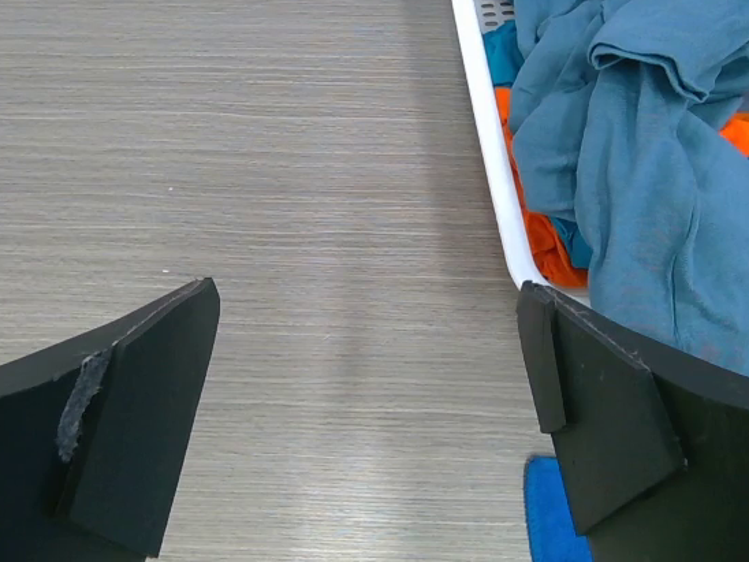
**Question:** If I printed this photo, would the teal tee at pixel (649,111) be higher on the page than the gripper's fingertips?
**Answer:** Yes.

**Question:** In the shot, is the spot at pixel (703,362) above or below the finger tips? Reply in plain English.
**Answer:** In the shot, the spot at pixel (703,362) is below the finger tips.

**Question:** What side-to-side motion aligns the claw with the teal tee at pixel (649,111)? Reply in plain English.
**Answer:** Looks like 134 mm to the right.

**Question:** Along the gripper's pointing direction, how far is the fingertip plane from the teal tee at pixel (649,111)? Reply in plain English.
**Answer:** Close to 130 mm.

